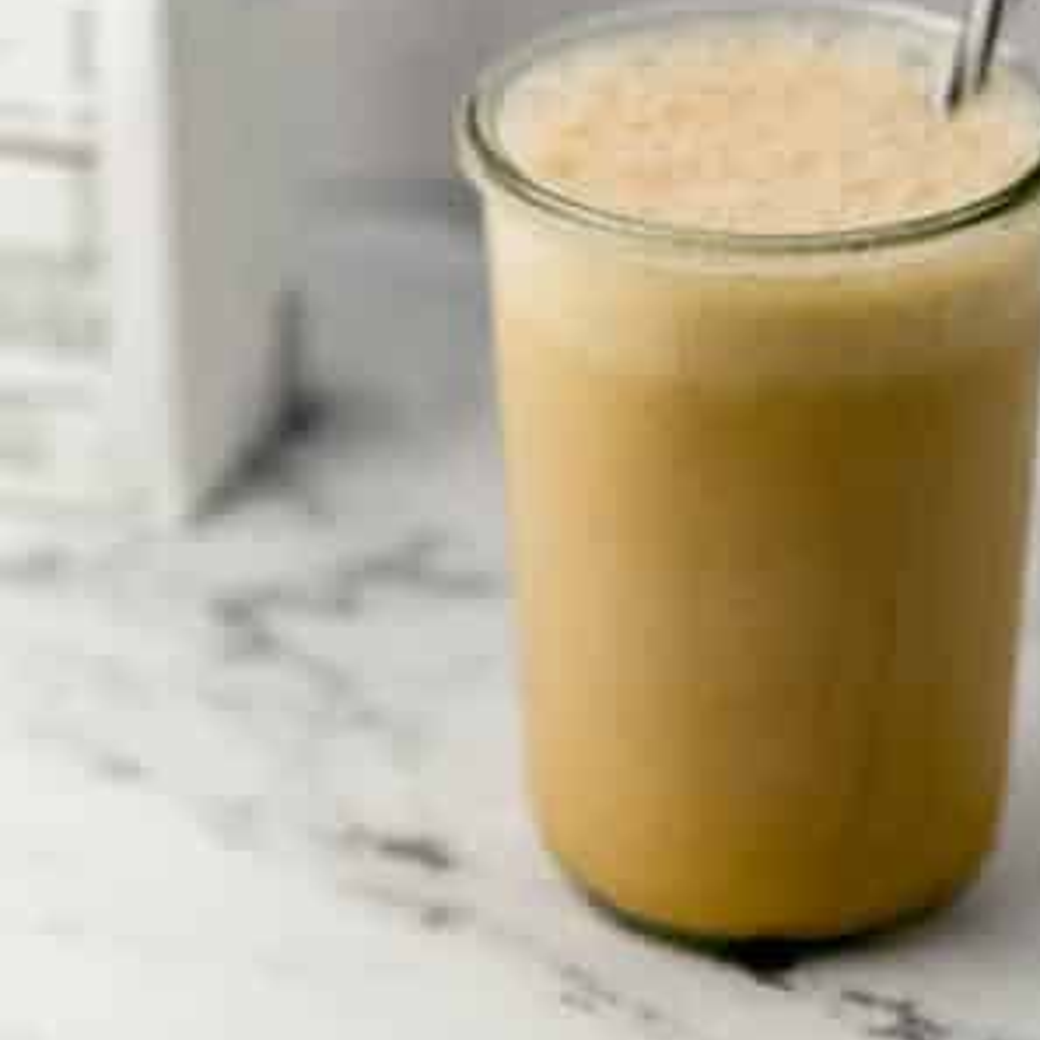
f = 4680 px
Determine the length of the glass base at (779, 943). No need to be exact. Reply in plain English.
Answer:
Tip to tip, the glass base at (779, 943) measures about 2 inches.
